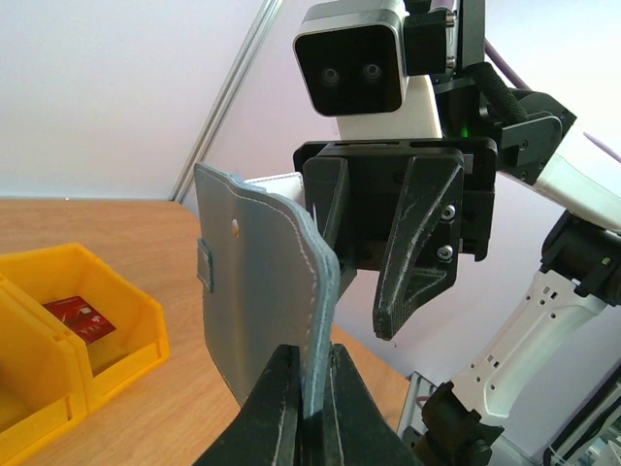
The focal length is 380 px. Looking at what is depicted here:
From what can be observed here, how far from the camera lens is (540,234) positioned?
72.0cm

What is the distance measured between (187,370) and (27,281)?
0.21 meters

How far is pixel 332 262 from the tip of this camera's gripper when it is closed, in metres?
0.03

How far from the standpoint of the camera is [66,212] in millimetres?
670

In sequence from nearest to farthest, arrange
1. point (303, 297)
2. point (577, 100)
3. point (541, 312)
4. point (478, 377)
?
point (303, 297)
point (541, 312)
point (478, 377)
point (577, 100)

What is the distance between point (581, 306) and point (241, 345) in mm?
426

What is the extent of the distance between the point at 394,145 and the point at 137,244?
0.63 meters

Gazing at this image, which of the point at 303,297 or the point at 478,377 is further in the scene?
the point at 478,377

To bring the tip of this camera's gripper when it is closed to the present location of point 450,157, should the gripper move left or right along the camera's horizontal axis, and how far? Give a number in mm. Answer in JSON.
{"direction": "right", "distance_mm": 59}

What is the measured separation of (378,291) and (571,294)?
0.40 m

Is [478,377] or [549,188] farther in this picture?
[478,377]

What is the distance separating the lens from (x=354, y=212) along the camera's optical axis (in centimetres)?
19.3

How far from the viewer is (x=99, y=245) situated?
0.63 metres

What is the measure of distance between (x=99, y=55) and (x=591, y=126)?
871mm

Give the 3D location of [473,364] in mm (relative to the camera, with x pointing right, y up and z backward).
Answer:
(213, -172, -482)

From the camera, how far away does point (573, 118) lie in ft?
0.88

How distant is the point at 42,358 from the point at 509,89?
0.43m

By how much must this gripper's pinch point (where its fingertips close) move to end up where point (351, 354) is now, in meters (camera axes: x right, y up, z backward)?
(0.087, -0.214, -0.660)

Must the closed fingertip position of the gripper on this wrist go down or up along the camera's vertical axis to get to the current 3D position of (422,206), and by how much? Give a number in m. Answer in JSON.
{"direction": "up", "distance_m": 0.043}

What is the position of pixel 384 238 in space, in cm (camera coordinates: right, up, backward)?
(4.0, -0.4, -19.6)

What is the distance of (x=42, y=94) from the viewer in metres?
0.60

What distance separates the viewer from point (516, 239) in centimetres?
73.5

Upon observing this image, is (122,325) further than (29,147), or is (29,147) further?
(29,147)

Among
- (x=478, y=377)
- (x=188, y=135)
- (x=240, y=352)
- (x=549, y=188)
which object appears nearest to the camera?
(x=240, y=352)

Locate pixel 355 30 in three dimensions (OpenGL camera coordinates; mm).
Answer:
(18, 76, -143)

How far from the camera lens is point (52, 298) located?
17.27 inches

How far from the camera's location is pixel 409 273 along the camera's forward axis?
0.13m
